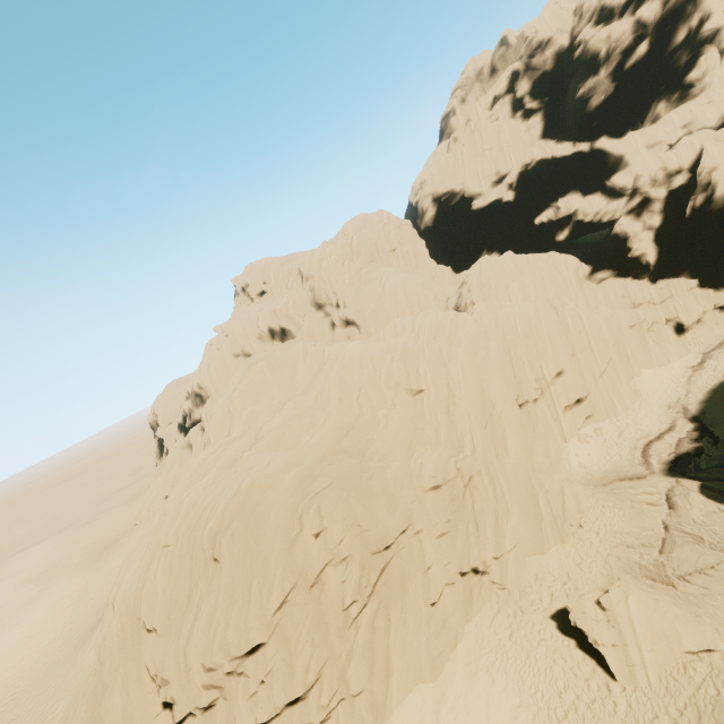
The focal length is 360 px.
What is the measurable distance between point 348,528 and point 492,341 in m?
20.6

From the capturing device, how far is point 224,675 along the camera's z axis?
13.9 meters

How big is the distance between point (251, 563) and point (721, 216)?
4616cm

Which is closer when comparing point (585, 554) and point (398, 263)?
point (585, 554)

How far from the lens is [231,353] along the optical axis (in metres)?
43.0

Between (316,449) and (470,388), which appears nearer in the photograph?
(316,449)

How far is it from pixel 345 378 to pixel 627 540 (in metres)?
18.7

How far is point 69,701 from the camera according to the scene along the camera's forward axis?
2034cm

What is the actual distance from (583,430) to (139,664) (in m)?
30.3

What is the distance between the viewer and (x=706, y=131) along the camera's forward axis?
107 ft

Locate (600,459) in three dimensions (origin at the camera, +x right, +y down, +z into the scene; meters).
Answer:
(16.46, 6.76, 25.02)

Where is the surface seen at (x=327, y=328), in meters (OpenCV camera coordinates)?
(-4.05, -3.92, 42.50)

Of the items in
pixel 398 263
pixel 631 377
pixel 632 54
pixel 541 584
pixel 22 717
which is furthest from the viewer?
pixel 398 263

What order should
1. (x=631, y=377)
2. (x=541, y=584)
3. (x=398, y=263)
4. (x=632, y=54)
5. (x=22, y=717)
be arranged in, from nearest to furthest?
(x=541, y=584) → (x=22, y=717) → (x=631, y=377) → (x=632, y=54) → (x=398, y=263)

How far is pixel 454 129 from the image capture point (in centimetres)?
5453

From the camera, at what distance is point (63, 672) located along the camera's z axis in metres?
23.1

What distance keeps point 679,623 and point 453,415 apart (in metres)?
13.6

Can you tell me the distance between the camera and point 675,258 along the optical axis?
35250 millimetres

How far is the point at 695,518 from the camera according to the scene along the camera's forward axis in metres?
18.3

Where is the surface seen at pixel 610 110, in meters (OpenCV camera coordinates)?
(25.70, -26.05, 37.47)

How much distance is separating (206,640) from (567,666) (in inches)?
576

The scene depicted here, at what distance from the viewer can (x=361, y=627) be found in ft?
53.9
